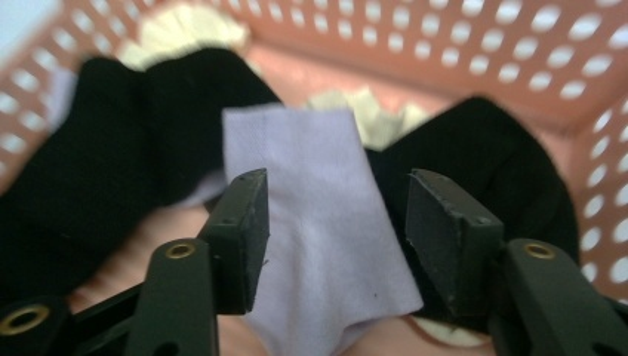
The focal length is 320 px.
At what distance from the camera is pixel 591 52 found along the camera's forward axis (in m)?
0.137

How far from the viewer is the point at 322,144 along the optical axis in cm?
14.4

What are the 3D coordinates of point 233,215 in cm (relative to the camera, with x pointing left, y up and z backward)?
(1.9, -0.9, -7.7)

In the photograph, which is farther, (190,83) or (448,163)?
(190,83)

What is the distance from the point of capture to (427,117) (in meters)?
0.168

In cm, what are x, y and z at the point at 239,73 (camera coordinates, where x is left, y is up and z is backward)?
(3.7, 5.3, -16.0)

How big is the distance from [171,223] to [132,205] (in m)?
0.021

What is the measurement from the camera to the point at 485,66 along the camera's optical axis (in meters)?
0.161

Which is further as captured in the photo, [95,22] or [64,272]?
[95,22]

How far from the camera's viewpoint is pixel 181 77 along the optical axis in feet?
0.543

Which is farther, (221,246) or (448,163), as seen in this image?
(448,163)

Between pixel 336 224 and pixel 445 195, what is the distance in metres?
0.054

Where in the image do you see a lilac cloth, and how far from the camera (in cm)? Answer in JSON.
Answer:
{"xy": [326, 223], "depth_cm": 13.3}

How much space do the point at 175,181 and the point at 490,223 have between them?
5.37 inches

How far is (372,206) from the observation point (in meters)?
0.123

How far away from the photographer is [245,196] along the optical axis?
0.286ft

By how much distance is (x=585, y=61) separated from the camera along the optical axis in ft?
0.460

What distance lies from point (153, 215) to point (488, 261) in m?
0.153
